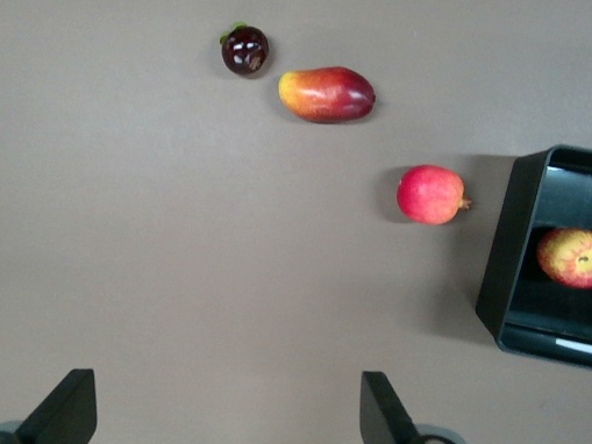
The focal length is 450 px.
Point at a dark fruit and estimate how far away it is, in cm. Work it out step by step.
Location: (243, 44)
Endpoints: (227, 66), (261, 32)
Size in pixels = √((261 - 227)² + (66 - 32)²) = 48 px
Real size ≈ 6.1 cm
Depth = focal length · real size / size in pixels = 450 · 6.1 / 48 = 57.2 cm
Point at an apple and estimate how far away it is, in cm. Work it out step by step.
Location: (573, 255)
Endpoints: (575, 228), (575, 287)
Size in pixels = 287 - 228 = 59 px
Real size ≈ 7.1 cm
Depth = focal length · real size / size in pixels = 450 · 7.1 / 59 = 54.2 cm
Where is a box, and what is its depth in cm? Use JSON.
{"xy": [563, 185], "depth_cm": 58.2}
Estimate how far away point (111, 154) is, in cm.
65.4
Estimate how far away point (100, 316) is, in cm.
69.1
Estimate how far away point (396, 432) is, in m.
0.114
